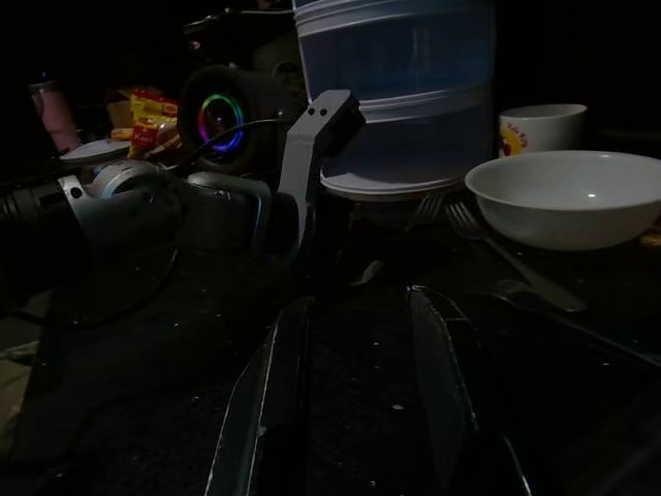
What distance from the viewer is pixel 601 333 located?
0.241 meters

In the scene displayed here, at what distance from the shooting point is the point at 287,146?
311 mm

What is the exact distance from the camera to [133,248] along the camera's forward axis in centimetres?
23.9

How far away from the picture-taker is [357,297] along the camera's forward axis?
0.307 metres

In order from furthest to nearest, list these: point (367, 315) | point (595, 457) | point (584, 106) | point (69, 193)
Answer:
point (584, 106) → point (367, 315) → point (69, 193) → point (595, 457)

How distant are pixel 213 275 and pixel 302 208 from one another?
4.75 inches

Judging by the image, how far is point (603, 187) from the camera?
37.1 centimetres

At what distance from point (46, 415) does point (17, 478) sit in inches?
1.59

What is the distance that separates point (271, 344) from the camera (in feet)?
0.269

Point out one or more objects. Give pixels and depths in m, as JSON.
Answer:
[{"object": "white bowl", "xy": [579, 196], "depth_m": 0.384}]

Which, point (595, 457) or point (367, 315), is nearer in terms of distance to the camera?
point (595, 457)

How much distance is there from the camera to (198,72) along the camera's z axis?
538 mm

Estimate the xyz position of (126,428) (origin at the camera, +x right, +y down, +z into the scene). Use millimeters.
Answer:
(-105, 97, 214)

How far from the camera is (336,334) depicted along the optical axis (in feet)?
0.877

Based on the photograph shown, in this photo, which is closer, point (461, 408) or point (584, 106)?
point (461, 408)

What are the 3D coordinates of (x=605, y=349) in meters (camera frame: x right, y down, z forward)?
(0.152, 0.061, 0.229)

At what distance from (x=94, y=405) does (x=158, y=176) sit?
13.4 cm

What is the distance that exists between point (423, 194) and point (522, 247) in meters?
0.127
